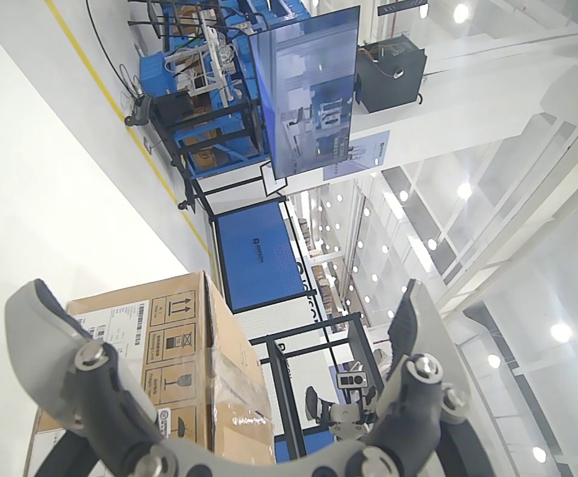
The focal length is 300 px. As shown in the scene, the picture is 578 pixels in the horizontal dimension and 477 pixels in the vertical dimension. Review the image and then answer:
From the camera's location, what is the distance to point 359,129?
3759 millimetres

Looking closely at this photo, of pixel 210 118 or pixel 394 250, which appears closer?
pixel 210 118

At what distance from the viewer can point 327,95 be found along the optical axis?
2.680 metres

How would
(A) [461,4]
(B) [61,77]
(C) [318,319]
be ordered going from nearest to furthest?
(B) [61,77]
(C) [318,319]
(A) [461,4]

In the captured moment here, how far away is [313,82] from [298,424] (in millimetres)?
2472

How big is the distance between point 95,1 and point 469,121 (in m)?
4.172

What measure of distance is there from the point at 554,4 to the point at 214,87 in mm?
4006

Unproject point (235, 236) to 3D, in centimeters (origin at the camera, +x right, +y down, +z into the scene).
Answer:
(-73.9, -2.0, 406.1)

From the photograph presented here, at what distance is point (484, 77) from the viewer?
3872 mm

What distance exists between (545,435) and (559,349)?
131.1cm

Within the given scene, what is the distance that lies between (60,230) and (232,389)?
0.272 metres

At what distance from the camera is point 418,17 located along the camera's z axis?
4.366m

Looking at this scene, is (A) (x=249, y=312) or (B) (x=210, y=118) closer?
(B) (x=210, y=118)

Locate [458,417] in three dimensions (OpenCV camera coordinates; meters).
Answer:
(0.045, 0.047, 0.075)

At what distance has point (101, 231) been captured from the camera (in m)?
0.412

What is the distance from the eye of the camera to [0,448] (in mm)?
181

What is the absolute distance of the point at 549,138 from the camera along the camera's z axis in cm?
412.8

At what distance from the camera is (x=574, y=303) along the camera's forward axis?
13.294ft

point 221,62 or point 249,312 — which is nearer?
point 221,62

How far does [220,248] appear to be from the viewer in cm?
398.6

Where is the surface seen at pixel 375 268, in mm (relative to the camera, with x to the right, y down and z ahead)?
(1773, 627, 6249)

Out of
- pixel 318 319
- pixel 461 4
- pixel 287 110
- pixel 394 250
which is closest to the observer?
pixel 287 110

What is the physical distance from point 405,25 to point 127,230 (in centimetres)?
528.1
